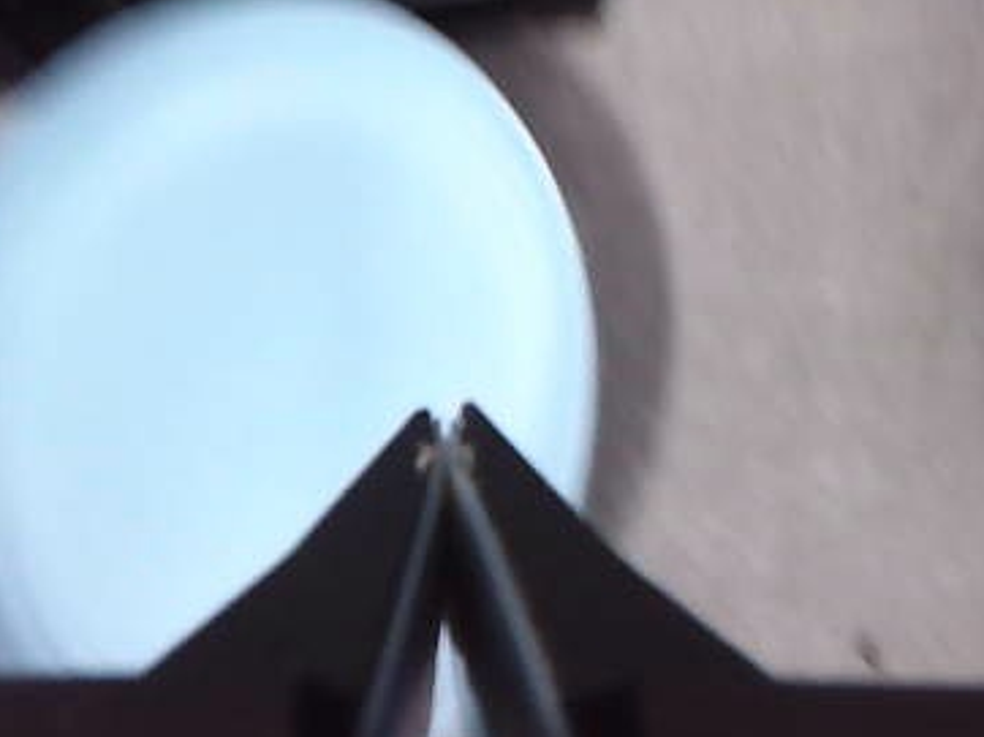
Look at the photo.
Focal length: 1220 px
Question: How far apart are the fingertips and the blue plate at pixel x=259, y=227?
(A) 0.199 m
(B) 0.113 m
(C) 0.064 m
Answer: (A) 0.199 m

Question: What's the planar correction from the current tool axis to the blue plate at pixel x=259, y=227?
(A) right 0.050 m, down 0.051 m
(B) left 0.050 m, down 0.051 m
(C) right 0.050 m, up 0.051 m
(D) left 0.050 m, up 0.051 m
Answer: (B) left 0.050 m, down 0.051 m

